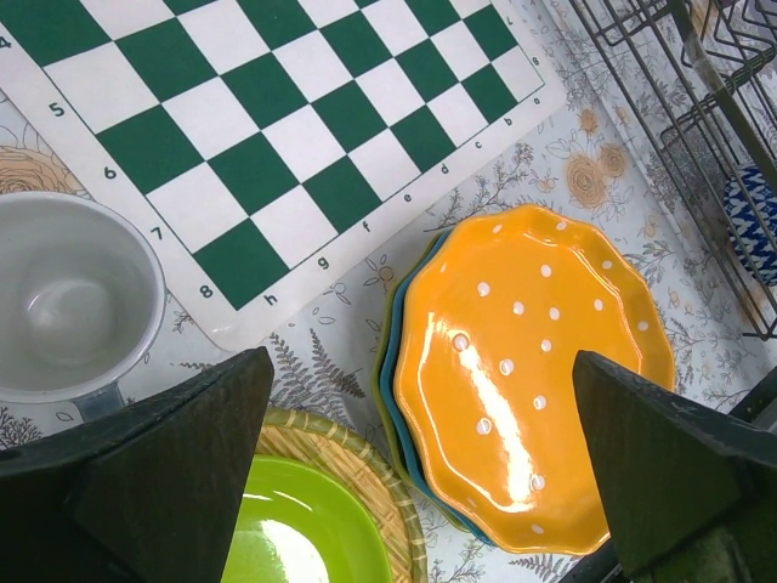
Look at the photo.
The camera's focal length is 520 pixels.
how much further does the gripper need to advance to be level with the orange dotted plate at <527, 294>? around 4.8 in
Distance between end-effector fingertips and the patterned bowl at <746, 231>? around 16.7 in
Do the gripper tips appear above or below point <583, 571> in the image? above
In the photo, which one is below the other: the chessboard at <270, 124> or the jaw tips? the jaw tips
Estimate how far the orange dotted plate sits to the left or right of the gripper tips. right: 2.5 in
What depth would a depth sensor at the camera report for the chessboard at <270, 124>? around 11.8 in
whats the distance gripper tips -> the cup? around 7.7 in
